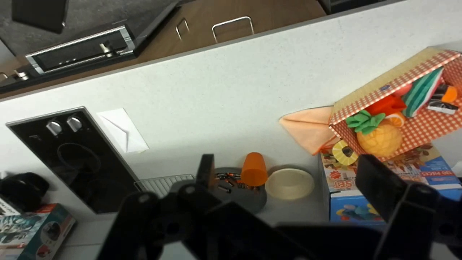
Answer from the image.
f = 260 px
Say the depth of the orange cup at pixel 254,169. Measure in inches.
29.5

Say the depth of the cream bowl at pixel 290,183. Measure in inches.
34.5

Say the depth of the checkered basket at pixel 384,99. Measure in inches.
23.3

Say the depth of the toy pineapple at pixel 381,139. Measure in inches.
23.6

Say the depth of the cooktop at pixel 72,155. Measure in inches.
35.5

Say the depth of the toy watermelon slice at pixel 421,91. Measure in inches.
22.7

